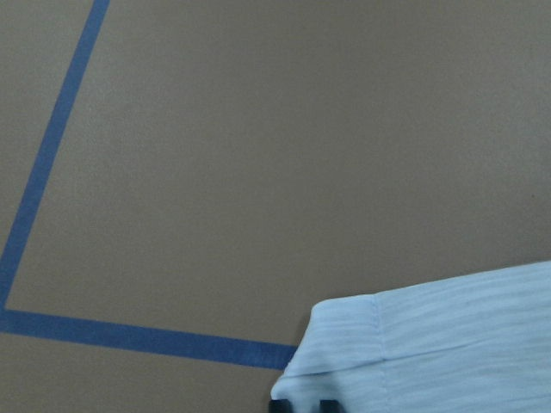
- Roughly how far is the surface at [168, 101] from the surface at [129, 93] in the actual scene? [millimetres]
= 23
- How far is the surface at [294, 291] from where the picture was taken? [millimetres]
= 175
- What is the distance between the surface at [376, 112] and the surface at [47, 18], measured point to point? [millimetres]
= 205
